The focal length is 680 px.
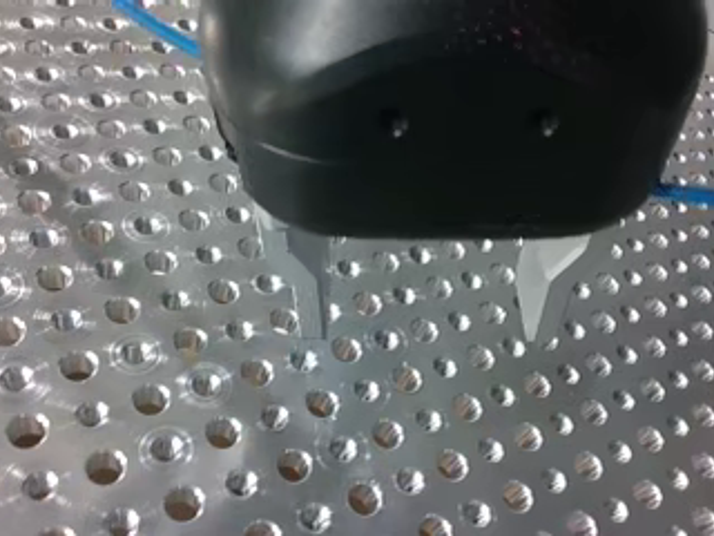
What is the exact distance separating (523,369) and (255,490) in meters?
0.096

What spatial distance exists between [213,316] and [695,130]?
0.281 meters

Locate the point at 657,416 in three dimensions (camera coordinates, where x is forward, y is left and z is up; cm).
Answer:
(22.1, -9.9, -4.9)

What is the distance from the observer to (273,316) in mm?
203

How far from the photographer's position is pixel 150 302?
19.3 centimetres

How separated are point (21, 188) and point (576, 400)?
182mm

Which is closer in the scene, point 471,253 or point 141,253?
point 141,253

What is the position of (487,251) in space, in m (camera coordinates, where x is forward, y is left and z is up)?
(0.247, -0.048, 0.006)

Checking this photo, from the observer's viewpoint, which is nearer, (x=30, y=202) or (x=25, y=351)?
(x=25, y=351)

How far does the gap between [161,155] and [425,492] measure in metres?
0.138

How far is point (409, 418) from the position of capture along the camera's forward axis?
7.61 inches

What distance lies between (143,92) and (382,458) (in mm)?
154

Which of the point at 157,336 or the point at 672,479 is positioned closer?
the point at 157,336

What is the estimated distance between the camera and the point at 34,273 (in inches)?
7.40

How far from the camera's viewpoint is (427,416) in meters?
0.196

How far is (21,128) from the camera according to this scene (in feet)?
0.718

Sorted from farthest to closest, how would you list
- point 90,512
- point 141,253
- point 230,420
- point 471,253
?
point 471,253, point 141,253, point 230,420, point 90,512

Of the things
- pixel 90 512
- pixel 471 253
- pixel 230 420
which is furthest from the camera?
pixel 471 253

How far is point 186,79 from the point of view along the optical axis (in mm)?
257

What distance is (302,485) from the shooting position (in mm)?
172

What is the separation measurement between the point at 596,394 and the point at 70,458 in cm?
15.7

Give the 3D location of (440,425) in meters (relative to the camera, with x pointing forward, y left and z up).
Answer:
(0.195, -0.024, -0.046)

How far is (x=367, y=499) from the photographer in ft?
0.581
